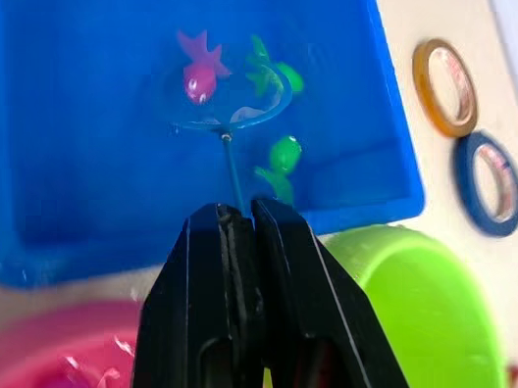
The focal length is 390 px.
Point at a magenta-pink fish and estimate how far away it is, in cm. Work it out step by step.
Position in the image: (206, 67)
Edges: (184, 68), (222, 64)
Apparent span = √((222 - 184)² + (68 - 64)²) = 38 px
True span ≈ 2.1 cm
Distance = focal length · true span / apparent span = 390 · 2.1 / 38 = 21.6 cm
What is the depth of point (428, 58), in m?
0.382
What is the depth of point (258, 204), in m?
0.080
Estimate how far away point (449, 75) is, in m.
0.396
